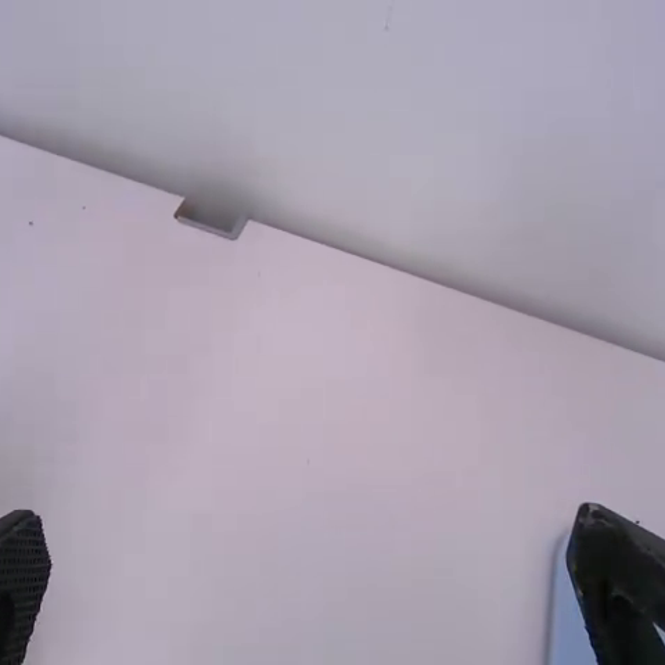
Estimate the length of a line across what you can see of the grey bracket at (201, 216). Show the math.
True size ≈ 6.5 cm
Endpoints: (177, 210), (241, 228)
Size in the image = √((241 − 177)² + (228 − 210)²) = 66 px
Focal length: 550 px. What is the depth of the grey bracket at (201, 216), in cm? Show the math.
Depth = focal length × true size / size in the image = 550 × 6.5 / 66 = 54.2 cm
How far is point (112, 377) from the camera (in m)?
0.411
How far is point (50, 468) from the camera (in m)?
0.369
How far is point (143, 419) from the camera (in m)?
0.397
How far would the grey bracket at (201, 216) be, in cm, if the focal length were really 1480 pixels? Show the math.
Depth = focal length × true size / size in the image = 1480 × 6.5 / 66 = 145.8 cm
